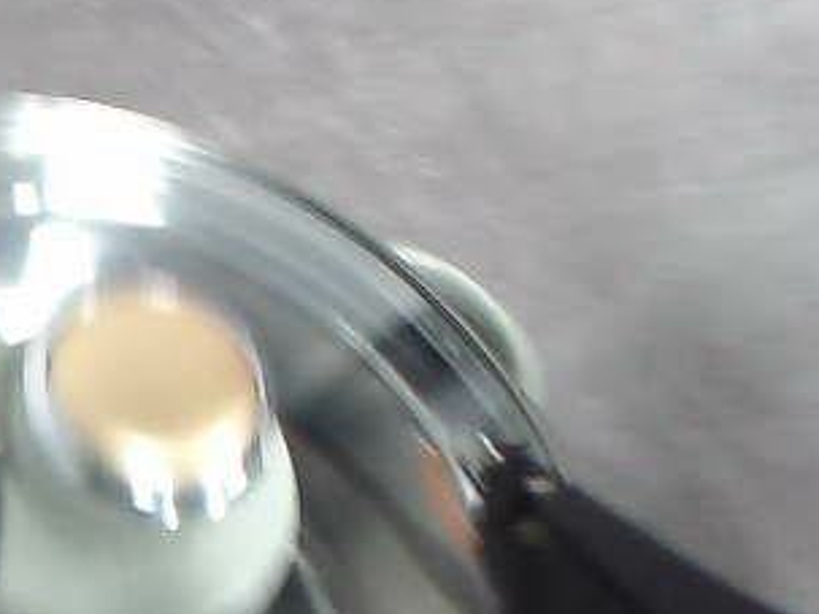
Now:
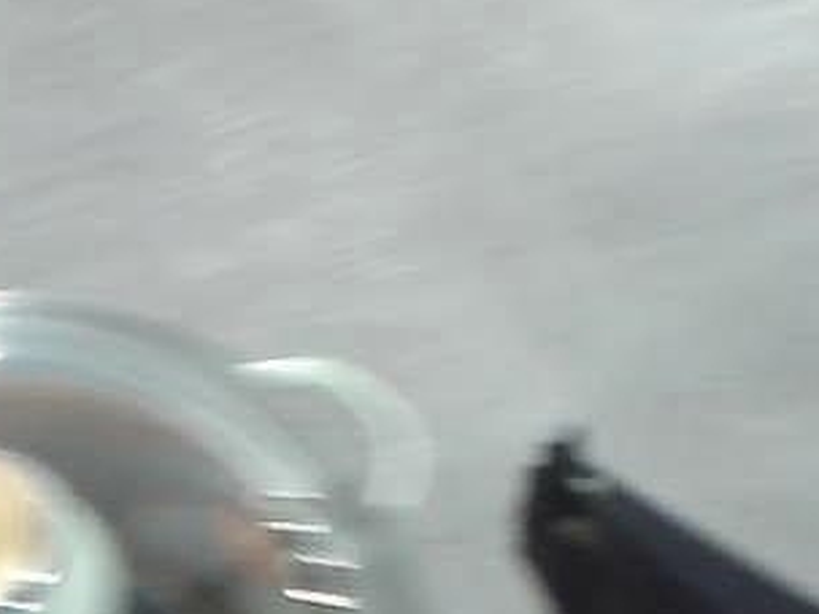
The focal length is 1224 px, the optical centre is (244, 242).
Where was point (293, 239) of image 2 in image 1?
[317, 122]
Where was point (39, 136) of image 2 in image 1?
out of view
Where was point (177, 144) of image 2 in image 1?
[199, 0]
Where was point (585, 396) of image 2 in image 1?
[598, 331]
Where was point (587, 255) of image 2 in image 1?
[606, 188]
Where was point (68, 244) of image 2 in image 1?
[82, 87]
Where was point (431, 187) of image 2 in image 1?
[456, 92]
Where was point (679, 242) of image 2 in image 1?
[693, 189]
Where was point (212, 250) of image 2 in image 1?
[233, 119]
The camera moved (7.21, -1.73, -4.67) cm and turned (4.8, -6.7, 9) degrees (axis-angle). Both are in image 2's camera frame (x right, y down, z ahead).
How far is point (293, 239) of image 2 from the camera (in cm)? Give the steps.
Same point in image 1: (317, 122)
Lens distortion: small
With the camera's turn undone = (317, 122) rotated by (-4.8, 6.7, -9) degrees = (449, 202)
Disparity in x = 449 - 293 = 156 px
Pixels from centre = 449 - 244 = 205 px
Depth = (focal length * move right - pixels from centre * move ahead) / disparity = (1224 * 7.21 - 205 * (-4.67)) / 156 = (8825.04 - (-957.35)) / 156 = 9782.39 / 156 = 62.7 cm
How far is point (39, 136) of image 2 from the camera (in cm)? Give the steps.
Same point in image 1: out of view, so can't triangulate
Estimated depth ≈ 65.7 cm
